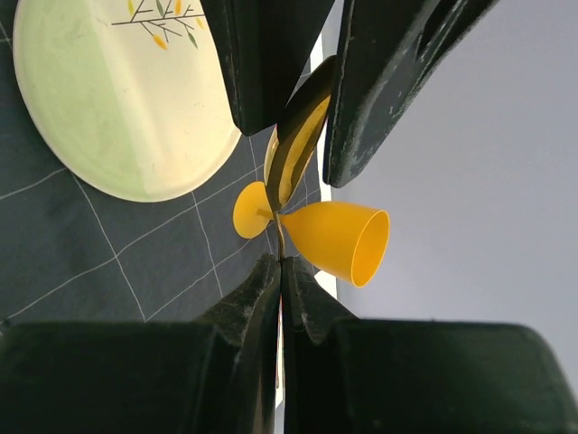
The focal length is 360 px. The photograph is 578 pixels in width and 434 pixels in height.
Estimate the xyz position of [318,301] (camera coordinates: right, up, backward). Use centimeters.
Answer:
(0.8, -2.2, -8.8)

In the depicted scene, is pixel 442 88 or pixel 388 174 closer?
pixel 442 88

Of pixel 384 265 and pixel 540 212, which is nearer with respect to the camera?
pixel 540 212

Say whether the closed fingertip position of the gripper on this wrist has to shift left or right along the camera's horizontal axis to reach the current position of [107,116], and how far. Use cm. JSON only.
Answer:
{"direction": "left", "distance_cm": 13.7}

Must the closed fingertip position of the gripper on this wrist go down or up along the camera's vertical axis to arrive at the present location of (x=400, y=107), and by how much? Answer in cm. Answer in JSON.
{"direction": "up", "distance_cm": 4.8}

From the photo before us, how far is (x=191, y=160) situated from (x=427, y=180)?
14.09 inches

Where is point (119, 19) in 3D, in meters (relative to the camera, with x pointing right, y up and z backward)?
(-0.126, 0.147, -0.264)

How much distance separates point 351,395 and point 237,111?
9.8cm

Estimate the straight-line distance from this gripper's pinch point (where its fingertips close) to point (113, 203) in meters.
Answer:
0.212

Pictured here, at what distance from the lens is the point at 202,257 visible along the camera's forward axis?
15.91 inches

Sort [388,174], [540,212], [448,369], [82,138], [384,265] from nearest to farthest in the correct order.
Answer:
[448,369], [82,138], [540,212], [388,174], [384,265]

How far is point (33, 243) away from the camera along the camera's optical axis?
0.853 feet

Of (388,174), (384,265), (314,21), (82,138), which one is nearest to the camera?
(314,21)

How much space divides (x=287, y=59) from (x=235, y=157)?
301 millimetres

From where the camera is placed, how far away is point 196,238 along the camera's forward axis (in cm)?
38.9

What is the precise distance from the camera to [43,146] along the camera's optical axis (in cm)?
24.9

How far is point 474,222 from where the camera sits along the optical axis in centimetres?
52.0

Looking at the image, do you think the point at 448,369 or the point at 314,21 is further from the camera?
the point at 314,21

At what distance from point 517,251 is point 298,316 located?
1.754 feet

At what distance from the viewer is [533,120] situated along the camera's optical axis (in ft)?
1.355

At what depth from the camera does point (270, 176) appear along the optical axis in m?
0.121

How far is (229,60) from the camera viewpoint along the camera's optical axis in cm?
10.1

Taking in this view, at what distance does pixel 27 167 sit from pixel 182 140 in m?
0.128

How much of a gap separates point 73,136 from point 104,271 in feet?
0.394

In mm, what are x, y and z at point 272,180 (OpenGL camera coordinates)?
(-5, 12, -121)

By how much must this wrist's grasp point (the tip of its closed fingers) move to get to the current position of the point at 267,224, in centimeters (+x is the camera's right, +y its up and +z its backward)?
(-2.3, 0.5, -33.3)

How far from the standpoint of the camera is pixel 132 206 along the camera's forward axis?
317 mm
